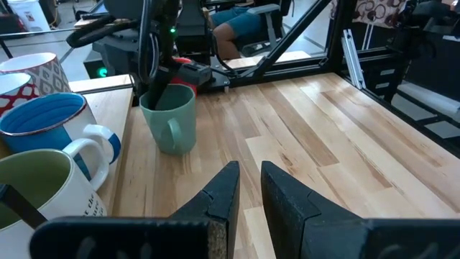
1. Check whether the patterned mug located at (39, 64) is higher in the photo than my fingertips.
Yes.
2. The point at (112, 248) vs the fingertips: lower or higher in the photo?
Lower.
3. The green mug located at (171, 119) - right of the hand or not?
No.
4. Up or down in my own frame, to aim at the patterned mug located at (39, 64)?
up
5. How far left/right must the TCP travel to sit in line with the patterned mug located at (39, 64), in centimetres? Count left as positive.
+32.4
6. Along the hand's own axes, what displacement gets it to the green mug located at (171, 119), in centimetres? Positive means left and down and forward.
(+10.4, +5.1, +24.9)
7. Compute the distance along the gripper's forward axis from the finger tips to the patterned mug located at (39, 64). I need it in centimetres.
29.1
